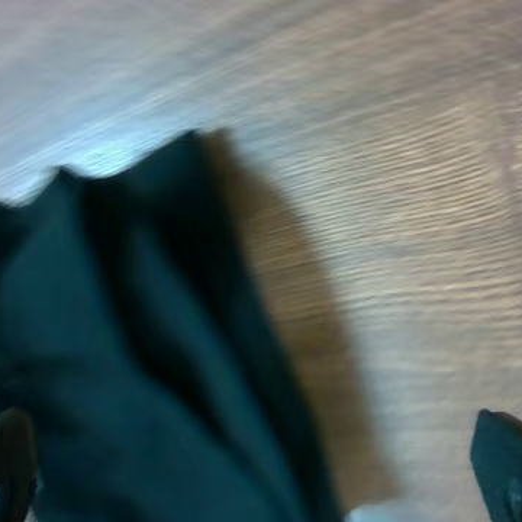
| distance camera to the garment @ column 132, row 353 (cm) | 22.2 |
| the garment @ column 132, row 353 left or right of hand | left |
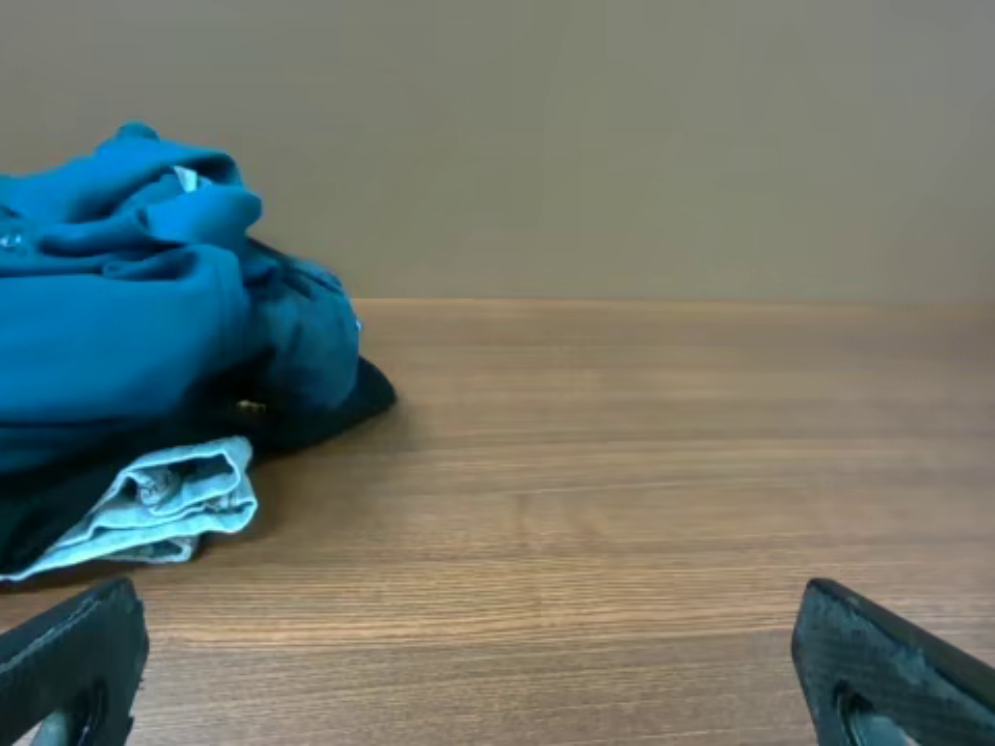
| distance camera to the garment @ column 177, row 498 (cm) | 31.3 |
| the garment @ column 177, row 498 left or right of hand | left |
